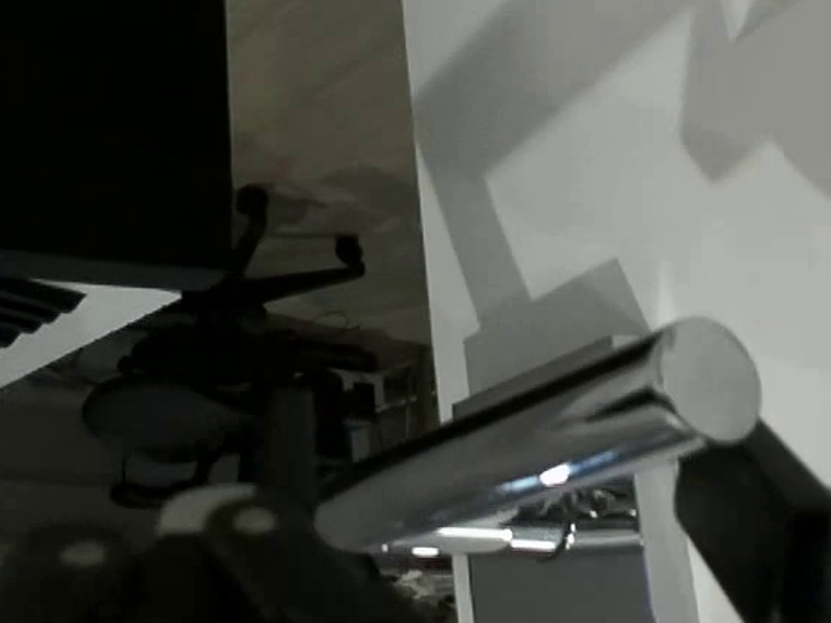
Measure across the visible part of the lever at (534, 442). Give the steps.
Real size ≈ 1.9 cm
Endpoints: (515, 386), (552, 492)
Size in pixels = √((552 - 515)² + (492 - 386)²) = 112 px
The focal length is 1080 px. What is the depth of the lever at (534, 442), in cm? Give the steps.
Distance from the camera = focal length × real size / size in pixels = 1080 × 1.9 / 112 = 18.3 cm
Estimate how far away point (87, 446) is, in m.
4.03
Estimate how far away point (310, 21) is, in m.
2.21
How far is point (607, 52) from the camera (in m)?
0.27
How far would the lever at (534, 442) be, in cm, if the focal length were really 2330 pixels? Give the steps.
Distance from the camera = focal length × real size / size in pixels = 2330 × 1.9 / 112 = 39.5 cm
